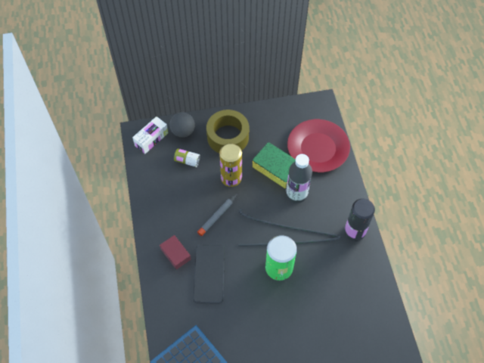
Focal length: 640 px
<question>What's the distance between the box near [150, 134] and the can near [359, 219]? In m, please. Just the number.</question>
<answer>0.59</answer>
<question>camera to the can near [359, 219] distance pls
In m, please. Just the number.</question>
<answer>1.48</answer>
<question>For this image, determine the depth of the box near [150, 134]. In m, please. Just the number.</question>
<answer>1.68</answer>
<question>Say the depth of the plate near [320, 144]. In m, please. Just the number.</question>
<answer>1.72</answer>
<question>What is the distance between the marker near [216, 215] and the spot at pixel [243, 143], measured point to point? In m, please. Just the number.</question>
<answer>0.22</answer>
